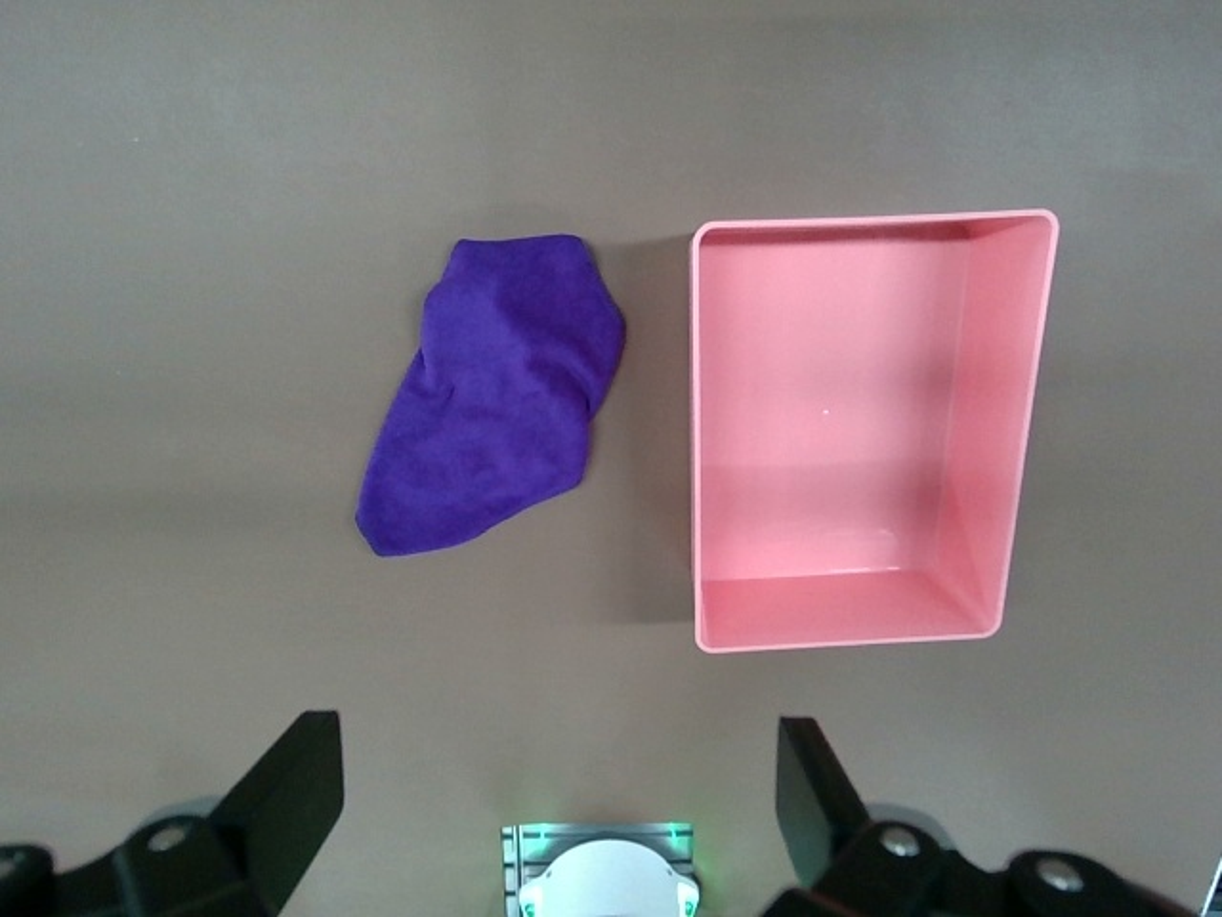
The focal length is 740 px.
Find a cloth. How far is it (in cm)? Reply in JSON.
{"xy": [499, 394], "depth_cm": 59.8}
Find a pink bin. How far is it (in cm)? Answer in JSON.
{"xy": [993, 419], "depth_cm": 56.0}
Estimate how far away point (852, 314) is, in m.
0.591
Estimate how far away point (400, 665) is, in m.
0.693
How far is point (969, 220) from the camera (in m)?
0.501
